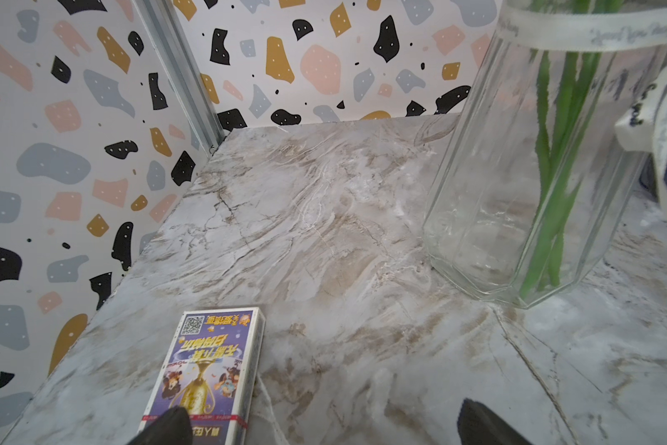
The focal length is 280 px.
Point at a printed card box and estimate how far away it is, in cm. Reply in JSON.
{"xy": [207, 380], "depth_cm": 17.5}
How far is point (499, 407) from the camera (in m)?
0.158
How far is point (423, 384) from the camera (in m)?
0.171
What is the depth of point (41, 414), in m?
0.194
